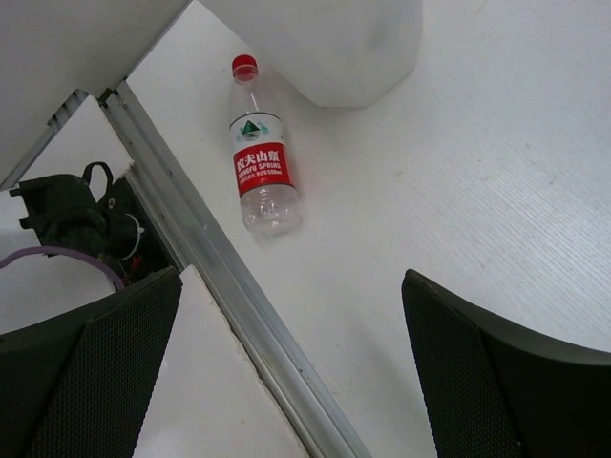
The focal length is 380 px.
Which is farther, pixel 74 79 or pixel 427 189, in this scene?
pixel 74 79

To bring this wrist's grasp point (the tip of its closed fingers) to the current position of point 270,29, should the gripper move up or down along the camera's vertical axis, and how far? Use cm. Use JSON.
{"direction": "up", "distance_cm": 17.4}

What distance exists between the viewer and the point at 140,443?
46.1cm

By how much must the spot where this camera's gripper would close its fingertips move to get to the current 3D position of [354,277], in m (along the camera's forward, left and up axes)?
(0.245, -0.058, -0.028)

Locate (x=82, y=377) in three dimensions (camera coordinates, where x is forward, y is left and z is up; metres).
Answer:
(0.086, 0.052, -0.033)

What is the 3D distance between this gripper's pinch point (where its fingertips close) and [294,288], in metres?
0.276

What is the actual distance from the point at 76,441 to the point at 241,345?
35.7 cm

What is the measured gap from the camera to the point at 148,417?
1.525 ft

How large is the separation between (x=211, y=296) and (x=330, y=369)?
17.4 cm

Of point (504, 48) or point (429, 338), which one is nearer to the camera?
point (429, 338)

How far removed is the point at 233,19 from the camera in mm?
280

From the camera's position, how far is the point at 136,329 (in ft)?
0.369

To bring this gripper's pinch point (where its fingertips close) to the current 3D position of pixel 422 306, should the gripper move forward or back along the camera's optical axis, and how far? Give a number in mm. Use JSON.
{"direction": "back", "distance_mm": 25}

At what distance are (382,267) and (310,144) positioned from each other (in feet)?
0.560

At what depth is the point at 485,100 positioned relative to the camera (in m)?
0.372

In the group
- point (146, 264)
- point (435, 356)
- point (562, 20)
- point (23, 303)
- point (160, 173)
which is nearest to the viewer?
point (435, 356)

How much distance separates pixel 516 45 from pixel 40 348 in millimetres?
450

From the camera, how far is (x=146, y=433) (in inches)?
18.19

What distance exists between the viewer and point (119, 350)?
0.102 m

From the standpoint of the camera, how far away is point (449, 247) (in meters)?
0.361

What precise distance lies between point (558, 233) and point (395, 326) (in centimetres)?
16.8

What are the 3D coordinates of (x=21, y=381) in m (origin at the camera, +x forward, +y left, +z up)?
(0.067, 0.052, -0.027)

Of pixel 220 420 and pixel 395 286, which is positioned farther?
pixel 220 420

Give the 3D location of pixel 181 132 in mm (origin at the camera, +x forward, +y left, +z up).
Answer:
(540, 180, 149)

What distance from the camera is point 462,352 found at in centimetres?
9.2

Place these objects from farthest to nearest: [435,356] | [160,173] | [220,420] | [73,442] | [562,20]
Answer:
[160,173], [220,420], [562,20], [435,356], [73,442]

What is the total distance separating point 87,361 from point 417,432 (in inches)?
13.19
